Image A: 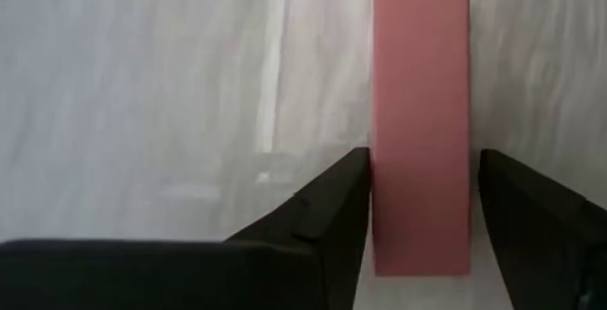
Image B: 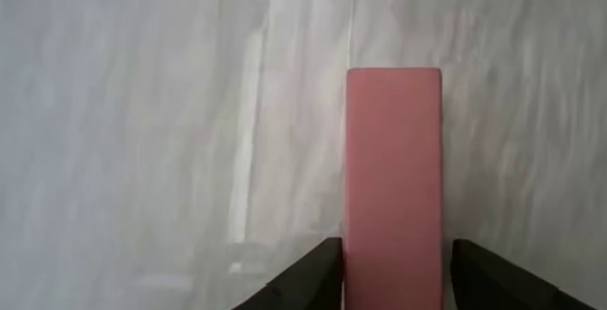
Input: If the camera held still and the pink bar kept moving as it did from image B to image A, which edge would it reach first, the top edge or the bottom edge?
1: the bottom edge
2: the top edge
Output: 2
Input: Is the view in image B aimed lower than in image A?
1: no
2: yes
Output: 1
